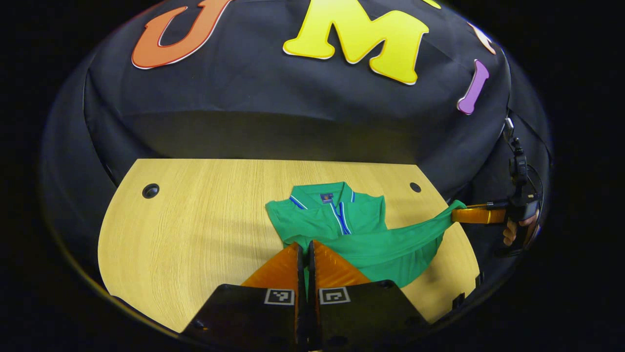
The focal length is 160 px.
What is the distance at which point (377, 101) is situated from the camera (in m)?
0.27

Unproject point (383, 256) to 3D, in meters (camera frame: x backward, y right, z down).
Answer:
(-0.183, 0.103, 0.128)

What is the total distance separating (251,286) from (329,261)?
2.39 inches

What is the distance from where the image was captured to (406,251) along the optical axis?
7.27 inches

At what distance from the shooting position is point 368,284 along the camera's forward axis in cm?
6.3

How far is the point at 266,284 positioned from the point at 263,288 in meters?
0.01

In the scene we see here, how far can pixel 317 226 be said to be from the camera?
0.846 feet

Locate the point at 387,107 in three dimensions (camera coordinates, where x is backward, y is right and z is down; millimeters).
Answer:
(-283, 167, -176)

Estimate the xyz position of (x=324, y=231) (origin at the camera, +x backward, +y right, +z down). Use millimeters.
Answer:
(-251, 21, 104)

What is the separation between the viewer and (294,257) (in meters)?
0.11

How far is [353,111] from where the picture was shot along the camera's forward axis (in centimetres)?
29.0

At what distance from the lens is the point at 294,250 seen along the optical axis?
11.9 centimetres

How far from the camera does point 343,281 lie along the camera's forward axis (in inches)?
2.93

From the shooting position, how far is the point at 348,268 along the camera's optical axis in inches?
3.53
